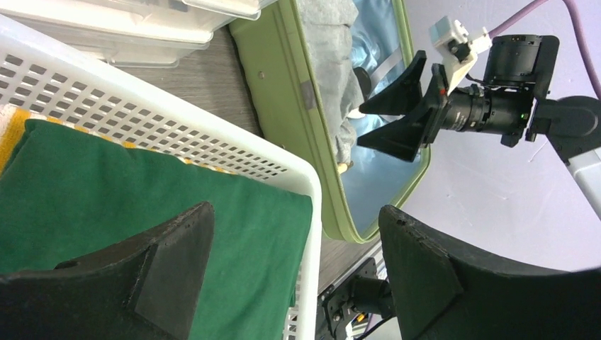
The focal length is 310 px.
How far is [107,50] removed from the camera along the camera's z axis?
0.28 meters

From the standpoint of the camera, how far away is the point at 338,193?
37.0 centimetres

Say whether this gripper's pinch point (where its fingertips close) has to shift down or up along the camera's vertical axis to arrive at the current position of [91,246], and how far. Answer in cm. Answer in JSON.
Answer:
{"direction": "down", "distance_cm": 2.6}

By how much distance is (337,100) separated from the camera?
52.1cm

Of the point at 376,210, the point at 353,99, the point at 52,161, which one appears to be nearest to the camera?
the point at 52,161

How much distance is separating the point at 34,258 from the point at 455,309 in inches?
7.76

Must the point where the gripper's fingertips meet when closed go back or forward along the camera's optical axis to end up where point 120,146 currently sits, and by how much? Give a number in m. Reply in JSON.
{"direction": "forward", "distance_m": 0.043}

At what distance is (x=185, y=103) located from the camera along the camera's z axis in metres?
0.23

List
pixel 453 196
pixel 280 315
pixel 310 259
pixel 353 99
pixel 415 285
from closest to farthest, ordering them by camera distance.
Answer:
pixel 415 285
pixel 280 315
pixel 310 259
pixel 353 99
pixel 453 196

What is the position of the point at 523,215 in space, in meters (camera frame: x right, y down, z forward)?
(0.490, 0.096, 0.666)

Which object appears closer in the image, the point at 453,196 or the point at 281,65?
the point at 281,65

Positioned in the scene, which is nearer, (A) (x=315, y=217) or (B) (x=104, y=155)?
(B) (x=104, y=155)

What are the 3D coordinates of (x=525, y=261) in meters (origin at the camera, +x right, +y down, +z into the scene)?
(0.508, 0.202, 0.682)

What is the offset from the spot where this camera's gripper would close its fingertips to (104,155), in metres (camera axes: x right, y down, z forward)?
(-0.114, -0.028, 0.032)

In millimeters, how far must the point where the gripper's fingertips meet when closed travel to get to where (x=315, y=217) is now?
204

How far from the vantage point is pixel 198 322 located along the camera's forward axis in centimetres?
23.6

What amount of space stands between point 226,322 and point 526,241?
0.70 m

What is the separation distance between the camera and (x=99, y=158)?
0.586 feet

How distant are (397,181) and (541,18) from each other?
0.41 meters

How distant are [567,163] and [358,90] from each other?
0.33 meters

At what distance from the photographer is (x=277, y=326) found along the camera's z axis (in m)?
0.29

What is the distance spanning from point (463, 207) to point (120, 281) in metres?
0.80

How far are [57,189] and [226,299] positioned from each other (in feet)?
0.48

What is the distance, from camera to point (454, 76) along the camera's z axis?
348mm

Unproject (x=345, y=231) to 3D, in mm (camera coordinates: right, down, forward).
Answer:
(57, 75, 386)

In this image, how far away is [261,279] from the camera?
0.907 feet
